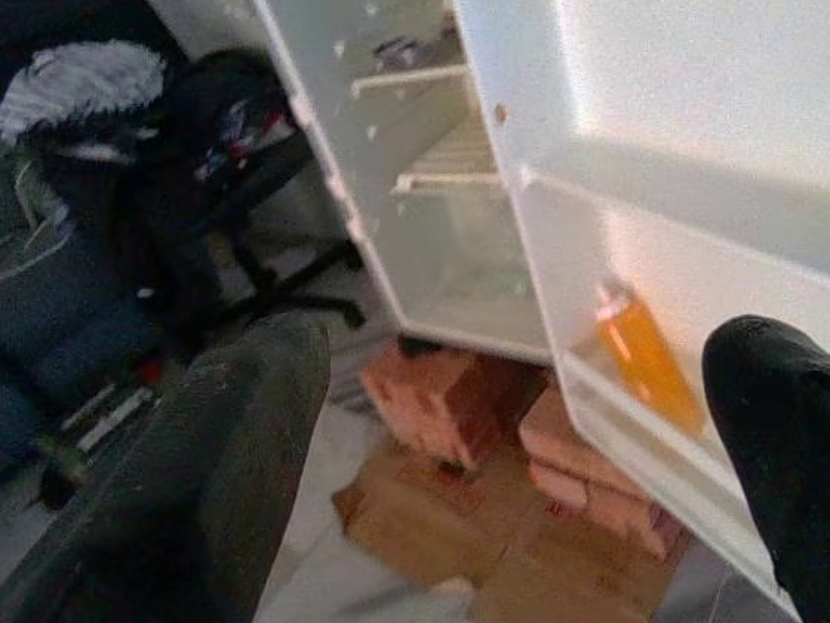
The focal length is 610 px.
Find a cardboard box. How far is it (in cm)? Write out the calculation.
Pixel: (571, 594)
Edge pixels: (509, 547), (650, 617)
Size in pixels = √((650 − 509)² + (617 − 547)²) = 157 px
Physical size ≈ 22.8 cm
Depth = focal length × physical size / size in pixels = 610 × 22.8 / 157 = 88.6 cm
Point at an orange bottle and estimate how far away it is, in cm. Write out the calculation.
Pixel: (627, 328)
Edge pixels: (603, 283), (678, 426)
Size in pixels = √((678 − 603)² + (426 − 283)²) = 161 px
Physical size ≈ 16.3 cm
Depth = focal length × physical size / size in pixels = 610 × 16.3 / 161 = 61.8 cm
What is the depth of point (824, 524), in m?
0.069
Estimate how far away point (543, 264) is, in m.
0.591
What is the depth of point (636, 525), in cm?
85.7
